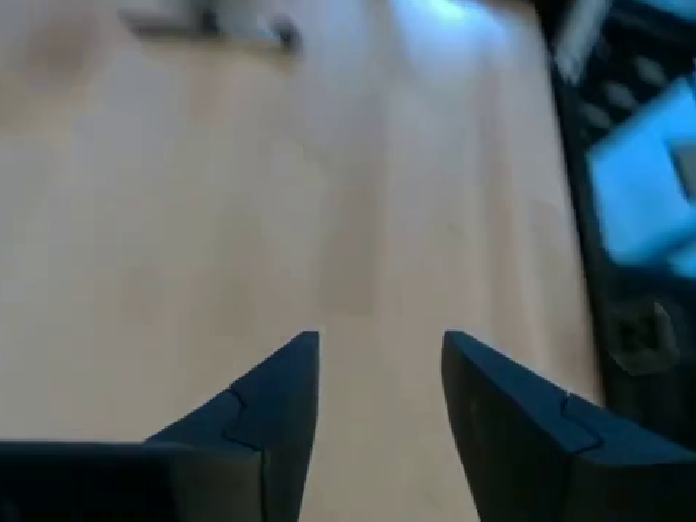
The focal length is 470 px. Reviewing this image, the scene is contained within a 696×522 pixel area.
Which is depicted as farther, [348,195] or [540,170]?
[540,170]

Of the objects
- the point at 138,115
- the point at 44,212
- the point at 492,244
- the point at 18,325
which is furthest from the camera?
the point at 492,244

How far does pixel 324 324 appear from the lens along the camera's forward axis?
314 mm

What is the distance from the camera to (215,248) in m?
0.313

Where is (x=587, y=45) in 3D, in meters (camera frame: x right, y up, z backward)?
(0.298, 0.268, -0.594)

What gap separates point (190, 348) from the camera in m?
0.280

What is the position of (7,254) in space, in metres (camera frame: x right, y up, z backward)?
(-0.202, 0.004, -0.269)

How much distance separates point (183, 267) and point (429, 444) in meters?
0.196

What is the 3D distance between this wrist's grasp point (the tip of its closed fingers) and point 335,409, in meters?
0.197

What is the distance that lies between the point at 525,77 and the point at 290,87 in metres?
0.269

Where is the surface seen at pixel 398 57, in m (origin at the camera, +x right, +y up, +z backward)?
(0.048, 0.197, -0.458)

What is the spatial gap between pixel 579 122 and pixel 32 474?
0.566 metres

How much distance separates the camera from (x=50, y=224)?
28.5 cm

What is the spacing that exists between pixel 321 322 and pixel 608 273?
267 mm

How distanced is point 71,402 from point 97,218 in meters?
0.116

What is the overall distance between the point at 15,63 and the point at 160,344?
233mm

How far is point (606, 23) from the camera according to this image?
2.005ft

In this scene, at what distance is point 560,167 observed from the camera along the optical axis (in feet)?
1.519

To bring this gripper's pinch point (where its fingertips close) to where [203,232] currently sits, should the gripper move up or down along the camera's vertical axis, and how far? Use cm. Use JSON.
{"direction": "up", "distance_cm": 3.9}

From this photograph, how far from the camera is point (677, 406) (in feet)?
1.139

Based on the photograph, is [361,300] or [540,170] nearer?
[361,300]

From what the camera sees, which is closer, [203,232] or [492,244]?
[203,232]

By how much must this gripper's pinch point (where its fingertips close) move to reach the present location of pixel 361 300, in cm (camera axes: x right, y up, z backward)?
(0.3, -0.8, -22.1)

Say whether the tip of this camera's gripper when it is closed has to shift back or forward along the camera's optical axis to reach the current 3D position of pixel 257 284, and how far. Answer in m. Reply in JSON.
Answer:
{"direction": "forward", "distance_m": 0.202}

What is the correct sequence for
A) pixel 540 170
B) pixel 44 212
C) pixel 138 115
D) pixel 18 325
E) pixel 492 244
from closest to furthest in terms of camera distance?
pixel 18 325 < pixel 44 212 < pixel 138 115 < pixel 492 244 < pixel 540 170

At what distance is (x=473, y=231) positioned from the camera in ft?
1.285

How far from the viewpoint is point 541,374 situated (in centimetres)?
35.3
